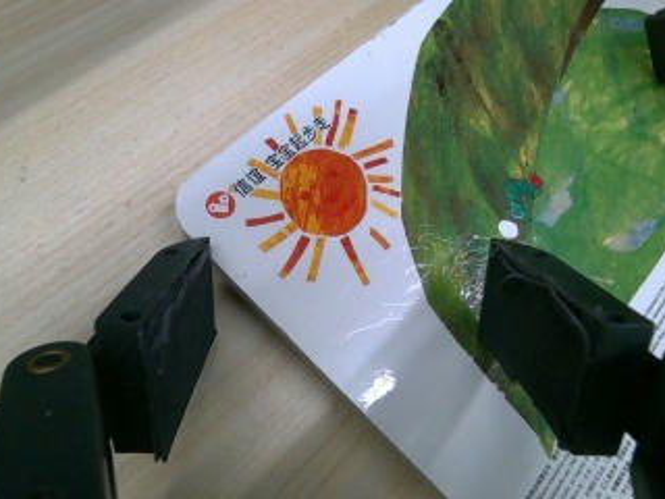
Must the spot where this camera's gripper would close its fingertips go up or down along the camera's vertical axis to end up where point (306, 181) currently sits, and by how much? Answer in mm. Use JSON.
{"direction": "up", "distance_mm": 24}

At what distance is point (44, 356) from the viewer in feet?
0.202

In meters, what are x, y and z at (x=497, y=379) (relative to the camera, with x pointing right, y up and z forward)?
(0.037, -0.029, 0.103)

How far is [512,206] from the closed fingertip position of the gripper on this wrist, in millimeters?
43

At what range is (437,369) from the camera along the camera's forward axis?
0.110 m

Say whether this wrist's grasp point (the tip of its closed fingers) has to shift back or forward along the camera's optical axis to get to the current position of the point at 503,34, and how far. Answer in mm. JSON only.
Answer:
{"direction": "forward", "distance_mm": 30}

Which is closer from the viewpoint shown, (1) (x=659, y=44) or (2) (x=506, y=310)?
(2) (x=506, y=310)

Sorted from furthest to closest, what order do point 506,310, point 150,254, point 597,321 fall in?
1. point 150,254
2. point 506,310
3. point 597,321

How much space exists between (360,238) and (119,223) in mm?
60

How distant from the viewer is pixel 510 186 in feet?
0.404

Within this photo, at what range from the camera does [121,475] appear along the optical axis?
0.295 ft

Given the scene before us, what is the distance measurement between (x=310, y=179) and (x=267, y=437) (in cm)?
6.3

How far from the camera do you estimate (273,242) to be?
111 millimetres

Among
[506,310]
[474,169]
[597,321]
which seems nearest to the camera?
[597,321]

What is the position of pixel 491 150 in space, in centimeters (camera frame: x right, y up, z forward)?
(4.5, 2.8, 13.0)

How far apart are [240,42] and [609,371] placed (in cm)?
12.5

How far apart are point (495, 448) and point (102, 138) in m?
0.123

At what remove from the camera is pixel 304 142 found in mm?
120

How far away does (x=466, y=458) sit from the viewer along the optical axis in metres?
0.105

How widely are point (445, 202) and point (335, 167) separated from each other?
3.0 cm

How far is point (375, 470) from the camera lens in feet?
0.336

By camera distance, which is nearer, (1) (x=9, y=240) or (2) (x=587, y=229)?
(1) (x=9, y=240)

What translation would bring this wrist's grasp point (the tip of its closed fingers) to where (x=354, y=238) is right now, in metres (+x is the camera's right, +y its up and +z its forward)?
(0.001, 0.009, 0.002)

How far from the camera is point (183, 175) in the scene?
0.379 feet

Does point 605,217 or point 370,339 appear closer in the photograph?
point 370,339

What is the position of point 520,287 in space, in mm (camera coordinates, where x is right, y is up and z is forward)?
(33, -7, 81)

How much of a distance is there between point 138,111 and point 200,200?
3.3 centimetres
